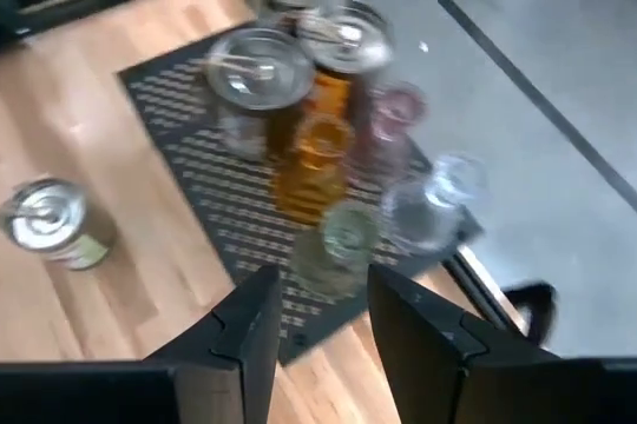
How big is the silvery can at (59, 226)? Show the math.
Actual span: about 10.8 cm
Opposite edges: (17, 188), (99, 262)
Span in the image = sqrt((99 - 17)^2 + (262 - 188)^2) = 110 px
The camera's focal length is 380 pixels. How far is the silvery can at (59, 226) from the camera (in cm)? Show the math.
Depth = focal length * actual span / span in the image = 380 * 10.8 / 110 = 37.3 cm
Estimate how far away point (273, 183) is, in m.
0.336
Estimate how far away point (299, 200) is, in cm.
30.9
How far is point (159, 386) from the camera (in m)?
0.035
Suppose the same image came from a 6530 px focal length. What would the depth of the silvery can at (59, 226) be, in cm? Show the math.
Depth = focal length * actual span / span in the image = 6530 * 10.8 / 110 = 641.1 cm
